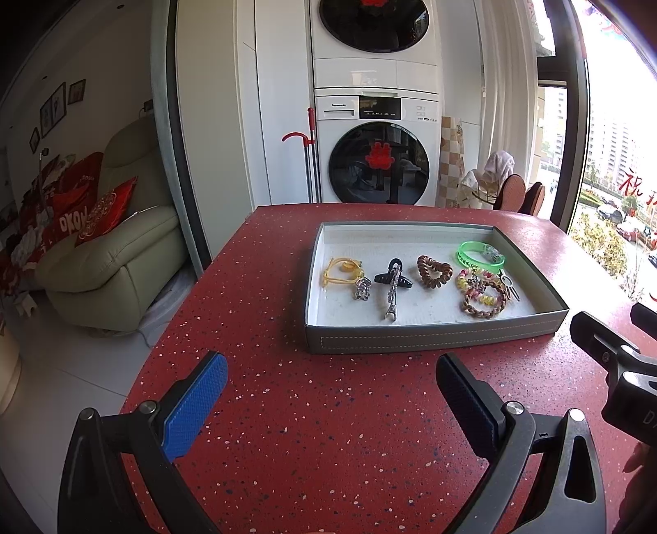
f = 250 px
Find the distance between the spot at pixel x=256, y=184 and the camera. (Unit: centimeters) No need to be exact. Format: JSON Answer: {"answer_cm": 100}
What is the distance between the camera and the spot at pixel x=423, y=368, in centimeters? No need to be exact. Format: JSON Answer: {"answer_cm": 20}
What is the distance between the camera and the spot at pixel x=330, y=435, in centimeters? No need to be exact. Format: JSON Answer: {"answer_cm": 16}
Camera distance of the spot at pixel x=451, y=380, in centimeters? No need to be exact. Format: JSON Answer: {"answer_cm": 9}
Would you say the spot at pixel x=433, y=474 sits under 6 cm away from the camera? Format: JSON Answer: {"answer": false}
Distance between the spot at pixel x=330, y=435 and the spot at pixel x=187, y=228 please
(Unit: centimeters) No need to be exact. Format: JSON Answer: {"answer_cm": 113}
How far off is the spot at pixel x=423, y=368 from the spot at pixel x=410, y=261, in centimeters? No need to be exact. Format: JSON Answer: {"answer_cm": 17}
